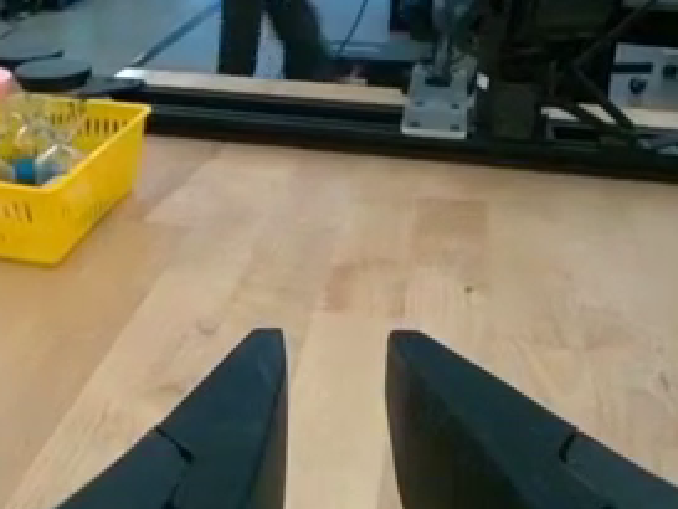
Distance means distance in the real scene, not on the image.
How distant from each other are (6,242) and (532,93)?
401 millimetres

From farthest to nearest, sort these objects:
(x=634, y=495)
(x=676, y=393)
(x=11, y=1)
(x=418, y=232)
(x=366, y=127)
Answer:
(x=11, y=1), (x=366, y=127), (x=418, y=232), (x=676, y=393), (x=634, y=495)

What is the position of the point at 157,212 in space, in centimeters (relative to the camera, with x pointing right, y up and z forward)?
(-12.4, 2.9, 53.5)

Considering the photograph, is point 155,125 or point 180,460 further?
point 155,125

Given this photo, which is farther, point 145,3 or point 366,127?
point 145,3

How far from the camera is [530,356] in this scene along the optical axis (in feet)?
1.369

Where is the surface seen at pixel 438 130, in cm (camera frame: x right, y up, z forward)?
(7.6, 9.8, 64.2)

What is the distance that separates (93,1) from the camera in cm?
433.9

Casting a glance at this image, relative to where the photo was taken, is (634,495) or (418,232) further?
(418,232)

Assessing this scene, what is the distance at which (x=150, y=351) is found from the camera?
397 mm

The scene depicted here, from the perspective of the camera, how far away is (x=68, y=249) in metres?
0.471

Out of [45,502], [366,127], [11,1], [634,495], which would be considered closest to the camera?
[634,495]

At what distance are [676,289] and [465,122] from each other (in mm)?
230

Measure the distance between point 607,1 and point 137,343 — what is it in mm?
410

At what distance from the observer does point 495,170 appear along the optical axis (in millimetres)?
624

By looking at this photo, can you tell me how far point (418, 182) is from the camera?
59.9cm

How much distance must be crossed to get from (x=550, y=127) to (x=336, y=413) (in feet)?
1.237

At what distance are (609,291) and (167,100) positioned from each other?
1.343ft

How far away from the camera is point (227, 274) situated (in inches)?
18.44

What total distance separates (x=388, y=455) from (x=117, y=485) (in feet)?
0.959

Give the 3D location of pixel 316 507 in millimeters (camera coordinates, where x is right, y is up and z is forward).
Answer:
(-10, -98, 318)

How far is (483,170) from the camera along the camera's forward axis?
62.3 centimetres

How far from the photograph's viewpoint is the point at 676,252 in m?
0.524
